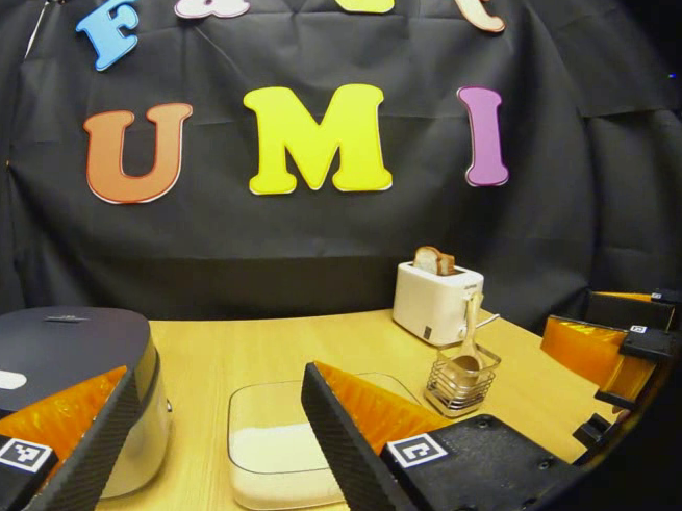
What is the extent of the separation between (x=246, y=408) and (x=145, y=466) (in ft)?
0.716

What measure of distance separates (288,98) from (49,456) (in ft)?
2.606

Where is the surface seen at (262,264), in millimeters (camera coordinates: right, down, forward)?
(-178, 25, 745)

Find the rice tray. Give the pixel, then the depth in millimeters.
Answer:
[278,455], 312 millimeters

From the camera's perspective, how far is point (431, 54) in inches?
27.43

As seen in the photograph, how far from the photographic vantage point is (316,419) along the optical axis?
5.14 inches

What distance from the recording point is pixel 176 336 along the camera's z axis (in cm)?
64.1

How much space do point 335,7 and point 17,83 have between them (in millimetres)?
1000

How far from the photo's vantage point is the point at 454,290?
60.2 centimetres

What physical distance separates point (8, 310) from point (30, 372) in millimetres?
800

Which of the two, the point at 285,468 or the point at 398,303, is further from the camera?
the point at 398,303

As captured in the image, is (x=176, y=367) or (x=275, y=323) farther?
(x=275, y=323)

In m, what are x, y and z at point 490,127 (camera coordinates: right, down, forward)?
(0.408, -0.336, 0.720)

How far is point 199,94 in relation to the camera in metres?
0.654

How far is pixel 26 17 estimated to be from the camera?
1.378 feet

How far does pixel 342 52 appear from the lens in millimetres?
677

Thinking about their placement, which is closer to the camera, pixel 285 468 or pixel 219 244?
pixel 285 468

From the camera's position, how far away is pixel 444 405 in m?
0.423
